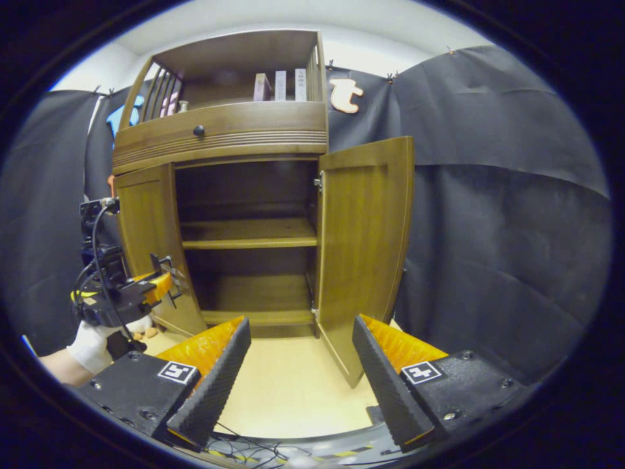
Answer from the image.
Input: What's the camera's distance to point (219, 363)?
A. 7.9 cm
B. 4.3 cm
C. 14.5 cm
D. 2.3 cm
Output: A. 7.9 cm
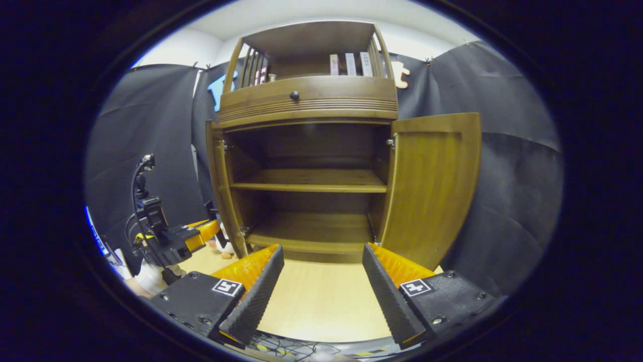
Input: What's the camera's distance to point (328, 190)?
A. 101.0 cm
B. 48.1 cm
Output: B. 48.1 cm
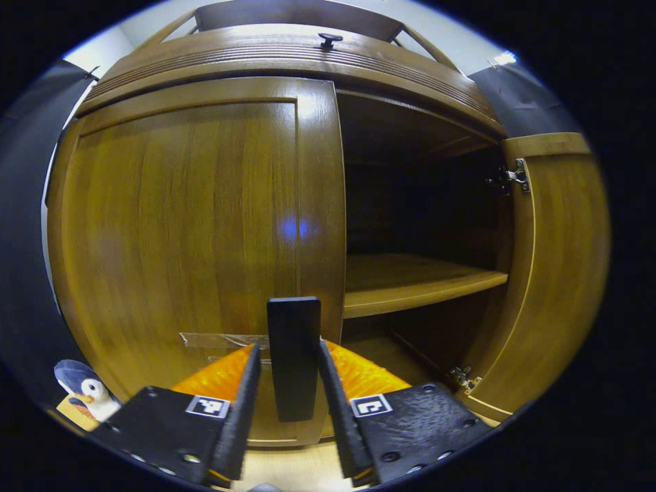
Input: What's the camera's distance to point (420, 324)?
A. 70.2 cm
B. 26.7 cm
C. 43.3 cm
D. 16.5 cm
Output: C. 43.3 cm
